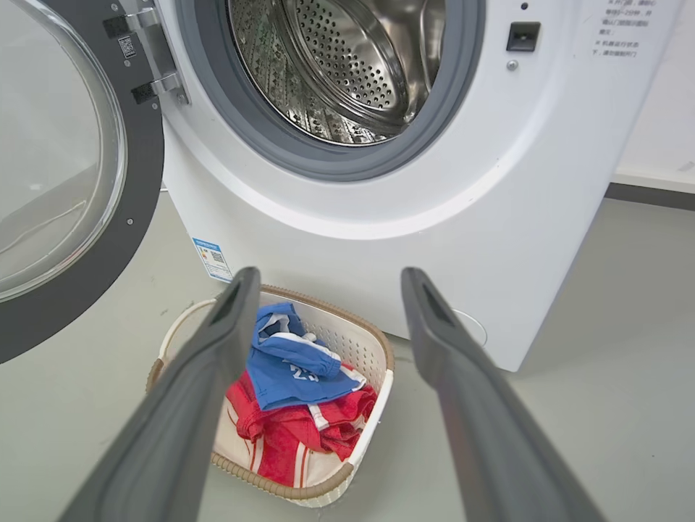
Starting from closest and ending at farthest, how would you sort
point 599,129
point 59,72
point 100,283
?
point 599,129 → point 59,72 → point 100,283

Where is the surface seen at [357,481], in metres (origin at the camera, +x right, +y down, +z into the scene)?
(0.014, 0.306, 0.498)

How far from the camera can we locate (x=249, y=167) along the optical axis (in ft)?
1.700

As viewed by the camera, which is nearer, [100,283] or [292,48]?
[100,283]

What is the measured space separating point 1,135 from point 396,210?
45.0 centimetres

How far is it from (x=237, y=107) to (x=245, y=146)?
0.053 metres

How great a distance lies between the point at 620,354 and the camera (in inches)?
24.12

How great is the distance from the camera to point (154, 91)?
440 millimetres

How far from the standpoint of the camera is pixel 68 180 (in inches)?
15.92

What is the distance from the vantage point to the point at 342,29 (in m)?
0.695

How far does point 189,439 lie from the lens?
63mm

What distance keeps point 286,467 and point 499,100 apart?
49.4cm

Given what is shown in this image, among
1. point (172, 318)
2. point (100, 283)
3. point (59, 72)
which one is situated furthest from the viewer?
point (172, 318)

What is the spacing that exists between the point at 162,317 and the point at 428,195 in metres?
0.610

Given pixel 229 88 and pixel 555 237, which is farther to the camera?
pixel 229 88

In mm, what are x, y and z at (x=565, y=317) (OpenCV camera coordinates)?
(396, 103, 674)

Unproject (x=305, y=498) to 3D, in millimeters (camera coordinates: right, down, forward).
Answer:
(-43, 238, 355)

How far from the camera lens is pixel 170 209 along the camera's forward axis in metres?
1.041

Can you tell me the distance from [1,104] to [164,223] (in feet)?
2.257

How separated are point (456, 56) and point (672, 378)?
609 mm

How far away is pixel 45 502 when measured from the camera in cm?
48.7

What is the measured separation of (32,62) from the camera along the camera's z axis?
1.114ft

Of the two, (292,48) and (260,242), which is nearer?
(260,242)
